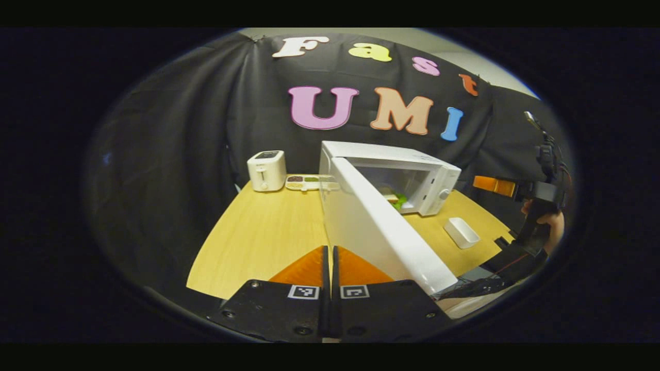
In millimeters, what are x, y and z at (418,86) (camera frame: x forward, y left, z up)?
(637, -485, 623)

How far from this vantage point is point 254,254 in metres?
0.33

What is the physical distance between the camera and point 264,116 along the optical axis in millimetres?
696

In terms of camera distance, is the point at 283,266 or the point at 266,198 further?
the point at 266,198

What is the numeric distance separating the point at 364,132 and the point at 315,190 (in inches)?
16.10

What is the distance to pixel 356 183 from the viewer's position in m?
0.24

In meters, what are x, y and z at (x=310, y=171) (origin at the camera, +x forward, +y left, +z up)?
(0.876, 0.101, 0.097)

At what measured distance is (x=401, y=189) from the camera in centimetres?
57.7

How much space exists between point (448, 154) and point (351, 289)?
1115 millimetres

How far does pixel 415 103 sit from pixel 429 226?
700mm

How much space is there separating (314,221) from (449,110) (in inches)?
40.81

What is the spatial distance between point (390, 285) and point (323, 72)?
33.86 inches

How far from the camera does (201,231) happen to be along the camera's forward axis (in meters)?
0.55

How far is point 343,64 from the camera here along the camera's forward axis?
1.875ft

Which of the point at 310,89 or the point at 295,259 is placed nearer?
the point at 295,259

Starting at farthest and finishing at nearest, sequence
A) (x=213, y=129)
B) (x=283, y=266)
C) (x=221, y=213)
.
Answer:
(x=221, y=213) > (x=213, y=129) > (x=283, y=266)

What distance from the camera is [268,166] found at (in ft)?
1.92

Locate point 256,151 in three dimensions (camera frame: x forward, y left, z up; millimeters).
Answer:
(771, 376, 208)

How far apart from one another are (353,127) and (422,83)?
524 millimetres

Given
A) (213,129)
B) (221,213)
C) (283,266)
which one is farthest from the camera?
(221,213)

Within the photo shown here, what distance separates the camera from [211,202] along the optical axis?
2.130ft

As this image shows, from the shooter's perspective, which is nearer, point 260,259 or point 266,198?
point 260,259

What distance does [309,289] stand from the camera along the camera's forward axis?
0.07 m
